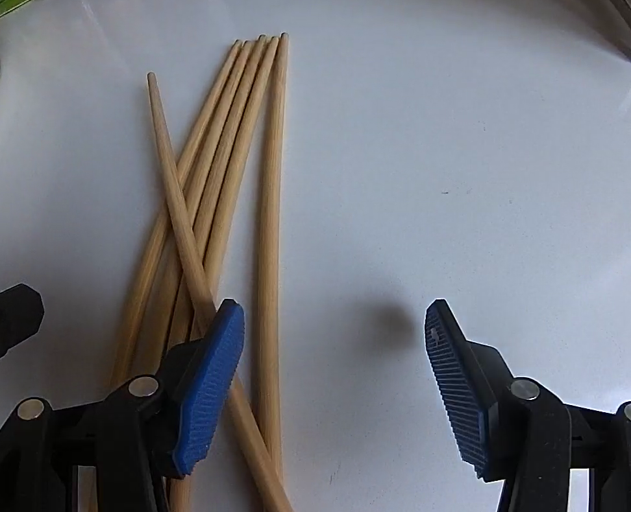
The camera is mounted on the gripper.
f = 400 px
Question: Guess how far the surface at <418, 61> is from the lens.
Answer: It's roughly 0.176 meters from the lens.

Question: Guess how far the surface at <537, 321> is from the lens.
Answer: It's roughly 0.124 meters from the lens.

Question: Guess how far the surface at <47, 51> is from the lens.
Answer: It's roughly 0.240 meters from the lens.

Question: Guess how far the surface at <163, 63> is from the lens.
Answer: It's roughly 0.202 meters from the lens.

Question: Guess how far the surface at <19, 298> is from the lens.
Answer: It's roughly 0.108 meters from the lens.

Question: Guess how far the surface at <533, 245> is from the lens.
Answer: It's roughly 0.134 meters from the lens.

